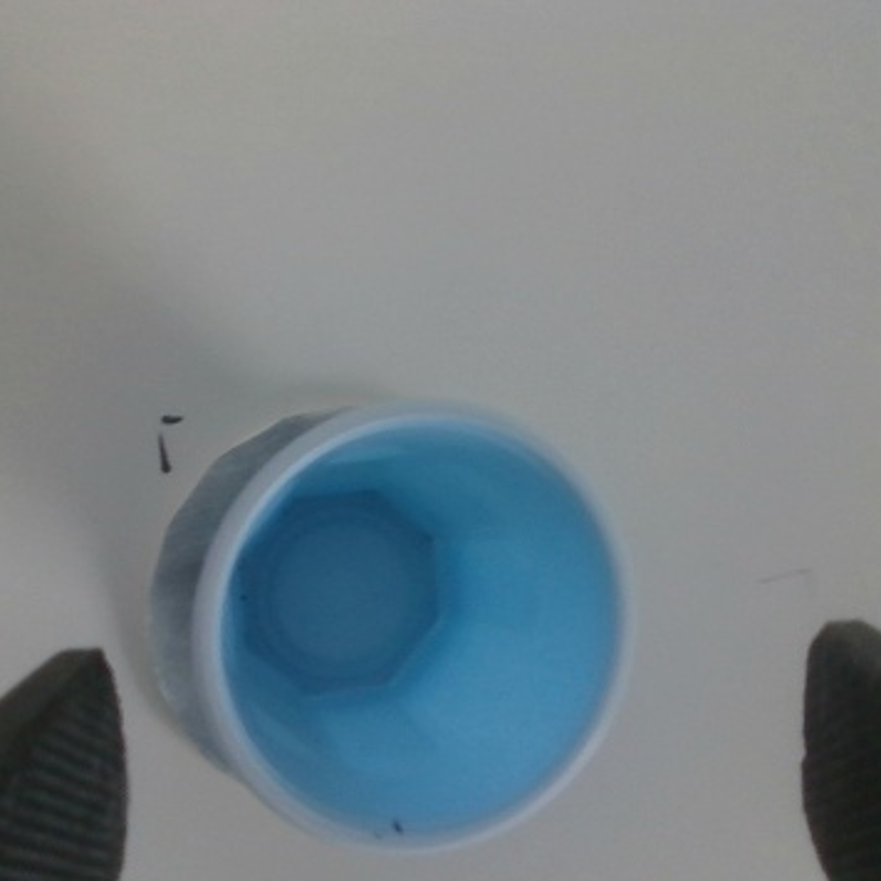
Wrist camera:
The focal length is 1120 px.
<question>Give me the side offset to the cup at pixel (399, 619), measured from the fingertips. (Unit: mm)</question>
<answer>11 to the left</answer>
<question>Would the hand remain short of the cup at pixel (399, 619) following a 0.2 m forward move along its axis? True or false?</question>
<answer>False.</answer>
